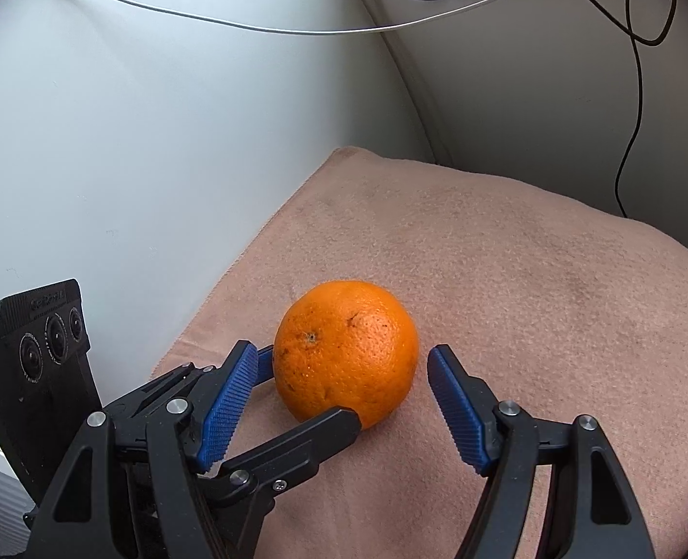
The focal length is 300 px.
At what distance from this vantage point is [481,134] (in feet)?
0.92

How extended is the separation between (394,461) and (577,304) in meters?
0.11

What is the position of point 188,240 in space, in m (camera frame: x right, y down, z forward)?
(-0.113, -0.028, 0.195)

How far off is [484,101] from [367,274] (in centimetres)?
23.1

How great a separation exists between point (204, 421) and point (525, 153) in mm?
345

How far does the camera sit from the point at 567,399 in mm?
91

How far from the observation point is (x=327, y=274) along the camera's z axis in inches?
7.47

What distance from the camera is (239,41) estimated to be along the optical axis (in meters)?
0.16

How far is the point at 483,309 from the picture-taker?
13.1 centimetres

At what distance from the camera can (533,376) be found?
0.341 feet

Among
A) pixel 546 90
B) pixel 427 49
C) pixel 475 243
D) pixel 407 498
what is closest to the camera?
pixel 407 498

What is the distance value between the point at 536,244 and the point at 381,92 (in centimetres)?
23.1

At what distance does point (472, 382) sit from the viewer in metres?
0.09

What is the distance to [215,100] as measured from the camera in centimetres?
16.7

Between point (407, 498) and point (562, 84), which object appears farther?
point (562, 84)

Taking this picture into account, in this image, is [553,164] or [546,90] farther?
[553,164]

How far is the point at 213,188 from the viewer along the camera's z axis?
19.4 centimetres

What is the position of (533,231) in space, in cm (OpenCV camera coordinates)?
(10.2, -2.5, 13.6)

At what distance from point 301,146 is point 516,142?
0.22 m

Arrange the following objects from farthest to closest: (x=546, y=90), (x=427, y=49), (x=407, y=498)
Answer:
(x=427, y=49)
(x=546, y=90)
(x=407, y=498)

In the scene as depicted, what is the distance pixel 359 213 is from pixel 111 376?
0.771 ft

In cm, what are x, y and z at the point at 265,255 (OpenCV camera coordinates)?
(-6.0, -1.8, 22.3)

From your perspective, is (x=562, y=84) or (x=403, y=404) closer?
(x=403, y=404)
